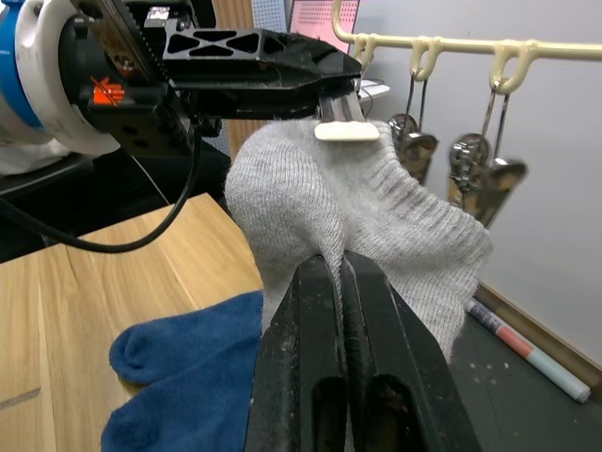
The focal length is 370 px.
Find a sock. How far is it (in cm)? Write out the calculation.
Pixel: (376, 217)
Opposite edges: (231, 211), (489, 253)
Apparent size = sqrt((489 - 231)**2 + (253 - 211)**2) = 261 px
Actual size ~ 8.1 cm
Depth = focal length * actual size / apparent size = 370 * 8.1 / 261 = 11.5 cm
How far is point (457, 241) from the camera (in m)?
0.108
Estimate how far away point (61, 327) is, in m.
0.374
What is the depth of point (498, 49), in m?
0.141
